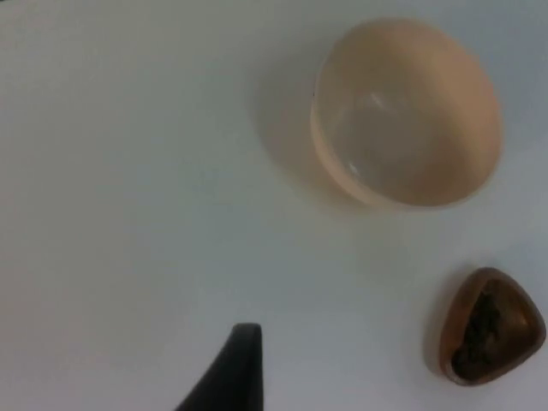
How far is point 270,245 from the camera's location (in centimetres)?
38.4

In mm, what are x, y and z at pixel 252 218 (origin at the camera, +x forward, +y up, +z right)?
(386, -3, -19)

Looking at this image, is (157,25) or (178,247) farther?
(157,25)

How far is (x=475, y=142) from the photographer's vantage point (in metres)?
0.39

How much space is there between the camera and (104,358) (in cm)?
33.7

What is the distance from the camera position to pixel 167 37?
0.41 meters

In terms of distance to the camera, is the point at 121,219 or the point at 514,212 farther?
the point at 514,212

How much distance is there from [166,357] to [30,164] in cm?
15.8

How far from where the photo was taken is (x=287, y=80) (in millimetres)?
423

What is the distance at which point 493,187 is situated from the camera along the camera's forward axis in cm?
44.9

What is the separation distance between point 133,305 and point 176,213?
0.07 meters

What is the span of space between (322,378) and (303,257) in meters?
0.09

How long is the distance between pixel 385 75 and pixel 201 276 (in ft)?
0.70

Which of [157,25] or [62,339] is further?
[157,25]

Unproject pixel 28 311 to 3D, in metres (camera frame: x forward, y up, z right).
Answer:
(0.333, -0.060, -0.156)

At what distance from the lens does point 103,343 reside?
33.9 cm

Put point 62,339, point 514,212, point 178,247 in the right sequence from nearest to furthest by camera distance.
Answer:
1. point 62,339
2. point 178,247
3. point 514,212

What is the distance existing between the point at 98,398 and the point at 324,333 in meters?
0.16

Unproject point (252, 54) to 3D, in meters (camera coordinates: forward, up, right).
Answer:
(0.421, 0.128, -0.020)

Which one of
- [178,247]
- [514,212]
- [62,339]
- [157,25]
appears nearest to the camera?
[62,339]

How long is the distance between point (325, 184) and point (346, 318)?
103 millimetres

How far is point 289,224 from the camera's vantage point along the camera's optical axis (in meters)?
0.39

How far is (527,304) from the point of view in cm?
40.7
